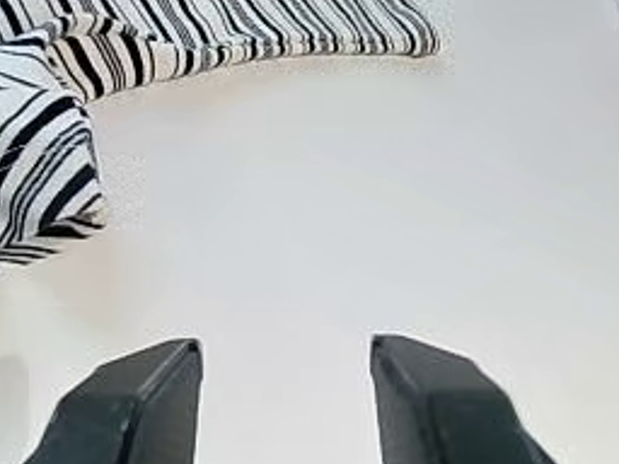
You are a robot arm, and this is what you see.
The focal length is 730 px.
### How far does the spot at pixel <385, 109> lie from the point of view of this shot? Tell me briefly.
0.318 m, roughly.

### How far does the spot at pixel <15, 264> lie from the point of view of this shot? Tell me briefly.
0.174 m, roughly.

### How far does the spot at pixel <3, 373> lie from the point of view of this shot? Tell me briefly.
0.160 m, roughly.

